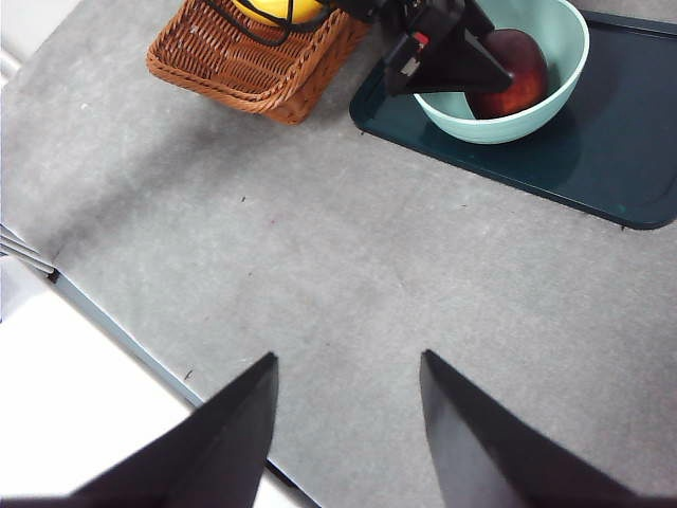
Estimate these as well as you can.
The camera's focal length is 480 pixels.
[INFO] TCP approach offset of the black tray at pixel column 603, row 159 (mm): 226
[INFO] TCP approach offset of the bowl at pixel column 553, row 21 (mm): 261
[INFO] lateral correction for the black tray: right
[INFO] the bowl sideways correction (mm; use signs: + is right): 142
